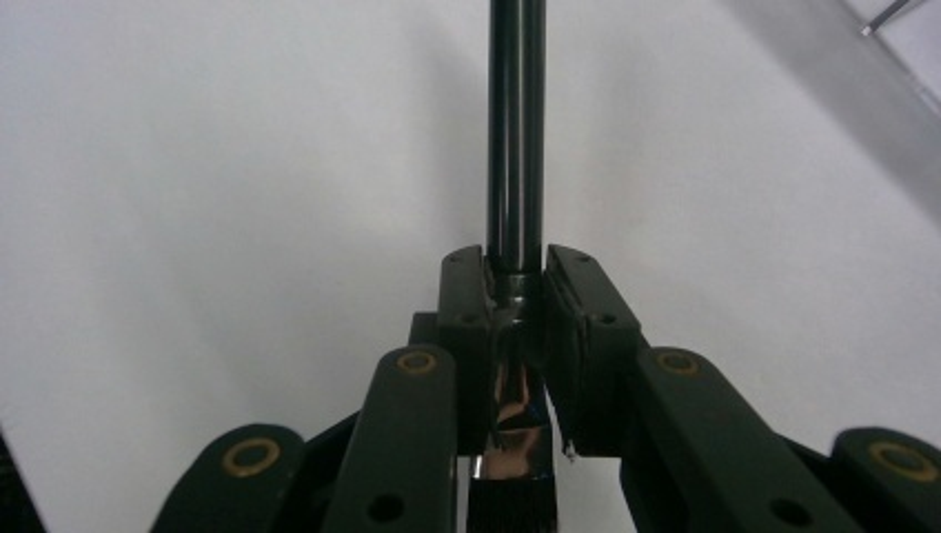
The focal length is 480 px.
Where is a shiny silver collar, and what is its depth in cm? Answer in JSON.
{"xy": [515, 454], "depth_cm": 8.7}
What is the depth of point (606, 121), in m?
0.143
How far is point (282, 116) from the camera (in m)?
0.152
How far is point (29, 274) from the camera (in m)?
0.151
